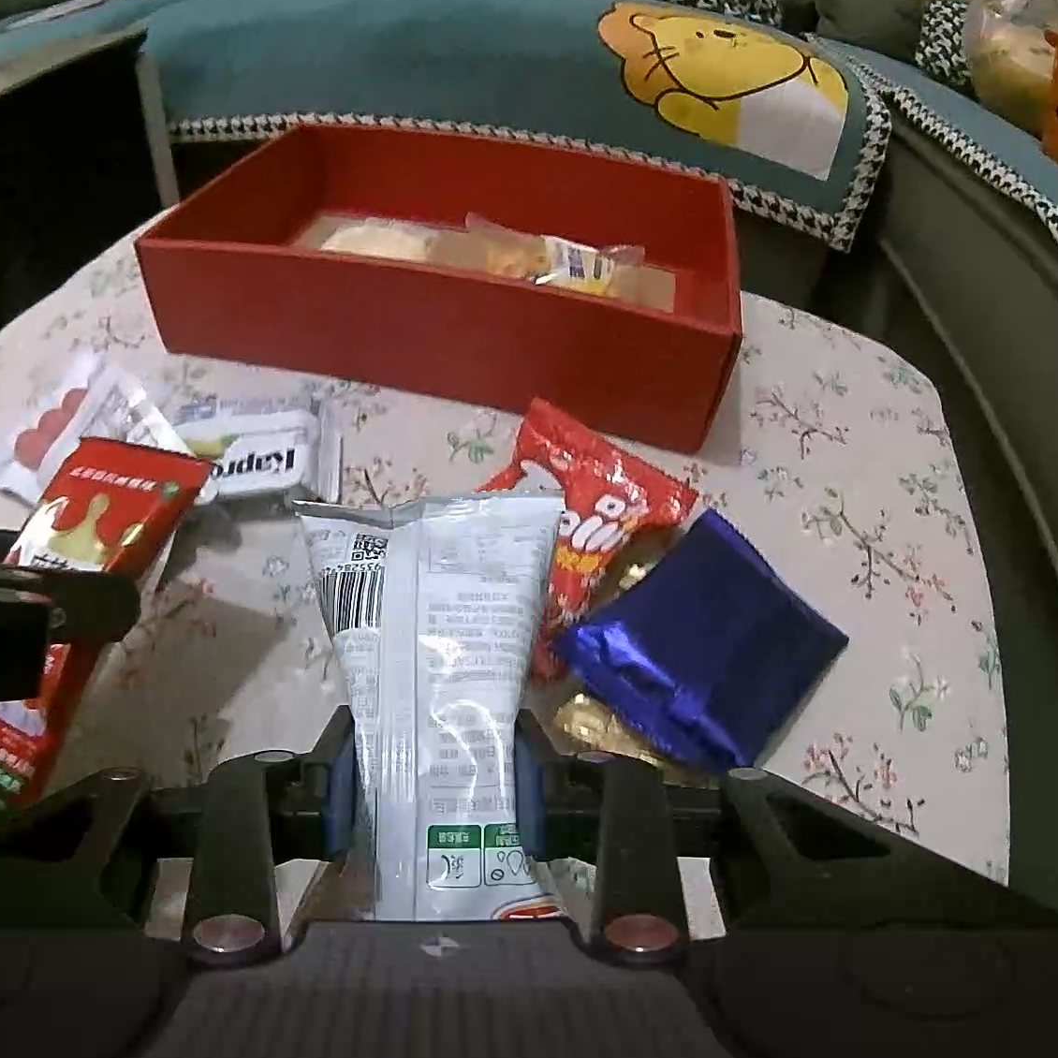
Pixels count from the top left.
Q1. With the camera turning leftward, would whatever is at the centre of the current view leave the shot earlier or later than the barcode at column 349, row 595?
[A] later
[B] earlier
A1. [B]

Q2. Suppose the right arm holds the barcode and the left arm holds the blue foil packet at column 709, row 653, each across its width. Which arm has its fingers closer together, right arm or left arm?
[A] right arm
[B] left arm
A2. [A]

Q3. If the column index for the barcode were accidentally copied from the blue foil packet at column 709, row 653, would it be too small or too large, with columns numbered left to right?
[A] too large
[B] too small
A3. [A]

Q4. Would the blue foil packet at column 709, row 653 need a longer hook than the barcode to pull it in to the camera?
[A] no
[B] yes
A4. [B]

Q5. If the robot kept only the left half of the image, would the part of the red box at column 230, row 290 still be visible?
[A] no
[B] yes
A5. [B]

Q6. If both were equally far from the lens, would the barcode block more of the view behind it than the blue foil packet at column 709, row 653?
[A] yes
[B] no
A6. [B]

